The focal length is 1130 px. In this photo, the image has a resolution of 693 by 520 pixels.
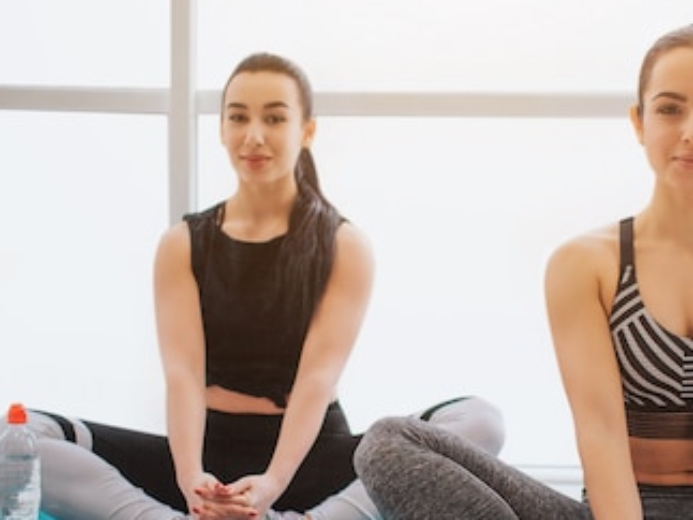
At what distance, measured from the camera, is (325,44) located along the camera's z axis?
10.1 ft

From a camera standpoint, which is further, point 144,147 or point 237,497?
point 144,147

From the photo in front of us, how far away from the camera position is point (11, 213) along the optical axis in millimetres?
3386

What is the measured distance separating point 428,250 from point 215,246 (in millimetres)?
1040

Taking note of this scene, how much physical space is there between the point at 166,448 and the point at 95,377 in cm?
123

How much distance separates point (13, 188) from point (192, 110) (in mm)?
720

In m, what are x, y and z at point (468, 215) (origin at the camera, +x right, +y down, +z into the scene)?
(0.35, -0.12, 3.18)

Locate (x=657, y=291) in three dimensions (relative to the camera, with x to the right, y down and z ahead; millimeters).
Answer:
(459, 45, 1634)

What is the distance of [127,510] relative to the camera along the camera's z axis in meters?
2.10

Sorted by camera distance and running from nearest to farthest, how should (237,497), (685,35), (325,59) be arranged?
(685,35) < (237,497) < (325,59)

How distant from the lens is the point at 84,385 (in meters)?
3.43

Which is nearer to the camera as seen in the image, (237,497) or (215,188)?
(237,497)

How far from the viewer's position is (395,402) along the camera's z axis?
3.35 m

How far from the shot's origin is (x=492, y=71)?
3.00 meters

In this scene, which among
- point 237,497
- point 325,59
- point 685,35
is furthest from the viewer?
point 325,59

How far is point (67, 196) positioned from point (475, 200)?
3.81 ft

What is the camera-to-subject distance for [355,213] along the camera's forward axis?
10.5 ft

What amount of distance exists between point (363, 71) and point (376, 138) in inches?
7.6

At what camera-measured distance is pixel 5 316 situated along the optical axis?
11.3 feet

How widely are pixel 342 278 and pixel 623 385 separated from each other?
0.74 m

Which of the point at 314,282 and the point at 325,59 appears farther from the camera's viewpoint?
the point at 325,59

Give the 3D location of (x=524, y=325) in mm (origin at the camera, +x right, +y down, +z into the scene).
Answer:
(518, 190, 3256)

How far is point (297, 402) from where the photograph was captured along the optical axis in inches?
82.8
